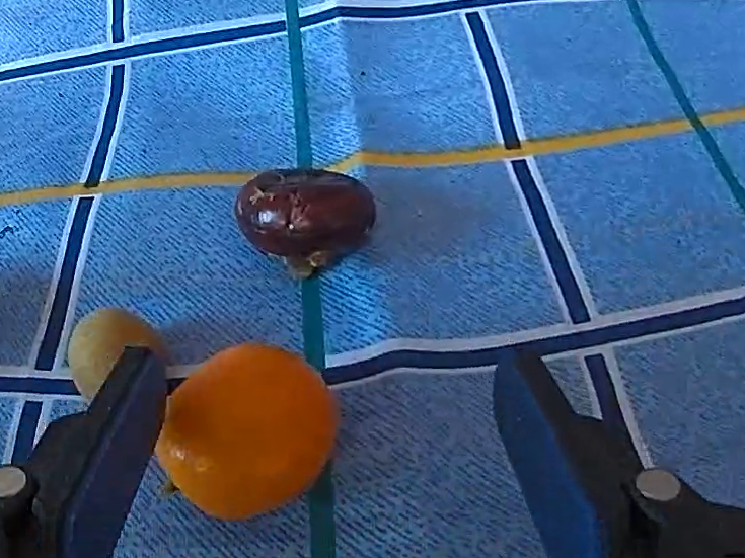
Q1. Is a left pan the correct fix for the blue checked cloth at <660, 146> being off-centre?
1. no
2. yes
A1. 1

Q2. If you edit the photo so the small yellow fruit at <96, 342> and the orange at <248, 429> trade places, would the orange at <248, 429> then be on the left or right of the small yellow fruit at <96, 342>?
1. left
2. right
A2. 1

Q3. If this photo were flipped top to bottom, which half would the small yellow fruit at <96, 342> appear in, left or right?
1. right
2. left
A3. 2

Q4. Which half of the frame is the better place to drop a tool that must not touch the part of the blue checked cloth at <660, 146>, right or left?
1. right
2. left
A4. 2

